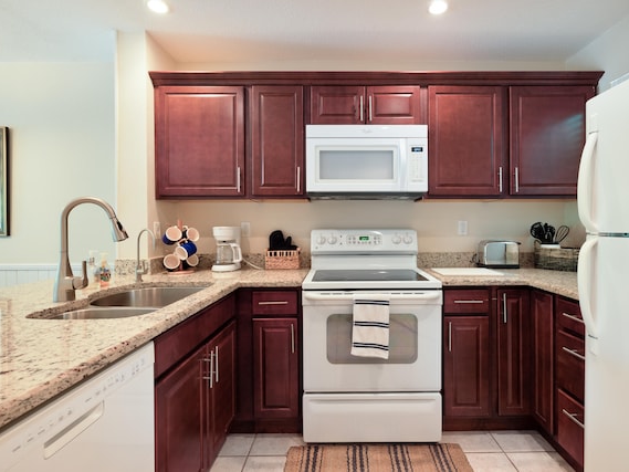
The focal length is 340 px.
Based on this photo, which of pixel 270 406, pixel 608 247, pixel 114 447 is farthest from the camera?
pixel 270 406

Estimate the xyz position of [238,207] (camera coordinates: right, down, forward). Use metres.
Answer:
(-0.58, -0.22, 2.62)

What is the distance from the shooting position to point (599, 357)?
4.08ft

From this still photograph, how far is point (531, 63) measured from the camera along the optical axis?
2.51 meters

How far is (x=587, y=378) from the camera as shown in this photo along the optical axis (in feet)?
4.40

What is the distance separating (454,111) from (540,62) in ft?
3.16

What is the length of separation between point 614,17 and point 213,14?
2.39 meters

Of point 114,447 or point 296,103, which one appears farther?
point 296,103

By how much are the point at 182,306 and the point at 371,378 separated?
1.14 metres

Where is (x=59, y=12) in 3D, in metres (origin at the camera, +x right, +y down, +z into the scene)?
(-1.48, -1.30, 2.04)

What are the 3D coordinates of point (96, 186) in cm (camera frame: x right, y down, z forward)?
(-167, -38, 268)

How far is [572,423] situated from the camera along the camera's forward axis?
1606mm

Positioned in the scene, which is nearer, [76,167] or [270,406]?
[270,406]

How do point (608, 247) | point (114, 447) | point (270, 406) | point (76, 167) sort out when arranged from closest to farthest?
point (114, 447), point (608, 247), point (270, 406), point (76, 167)

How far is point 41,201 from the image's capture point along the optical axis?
106 inches

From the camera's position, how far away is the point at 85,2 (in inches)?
76.5

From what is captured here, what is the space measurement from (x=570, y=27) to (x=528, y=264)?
1.59 meters

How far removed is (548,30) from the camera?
82.5 inches

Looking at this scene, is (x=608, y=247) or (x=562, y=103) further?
(x=562, y=103)

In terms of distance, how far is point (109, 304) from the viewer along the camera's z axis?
1.75 m

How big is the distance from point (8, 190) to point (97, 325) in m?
2.39

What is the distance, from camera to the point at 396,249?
2405 mm

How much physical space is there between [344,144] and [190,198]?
111 centimetres
